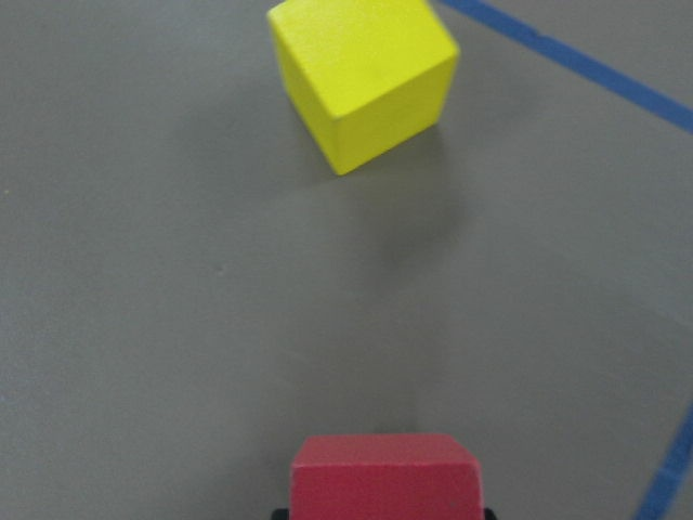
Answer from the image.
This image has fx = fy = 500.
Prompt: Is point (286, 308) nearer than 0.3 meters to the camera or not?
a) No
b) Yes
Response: b

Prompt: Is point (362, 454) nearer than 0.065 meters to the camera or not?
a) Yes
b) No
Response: b

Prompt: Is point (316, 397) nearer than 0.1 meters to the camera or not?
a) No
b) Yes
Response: a

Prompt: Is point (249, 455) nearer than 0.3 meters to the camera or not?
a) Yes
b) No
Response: a

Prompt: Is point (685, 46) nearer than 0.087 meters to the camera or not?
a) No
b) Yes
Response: a

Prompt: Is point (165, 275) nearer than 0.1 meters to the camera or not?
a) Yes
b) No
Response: b

